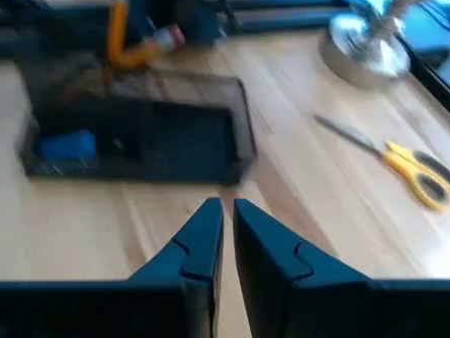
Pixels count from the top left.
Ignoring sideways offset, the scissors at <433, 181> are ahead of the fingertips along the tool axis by 26 centimetres.
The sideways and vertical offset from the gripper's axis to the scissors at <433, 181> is 27 centimetres to the right and 11 centimetres down.
